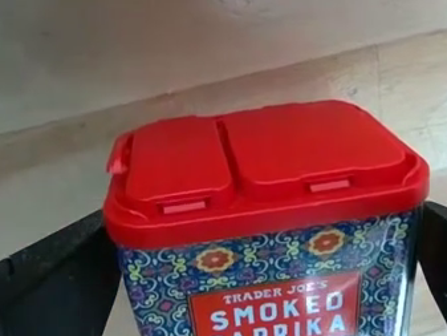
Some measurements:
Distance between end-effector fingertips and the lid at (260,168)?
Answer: 28 millimetres
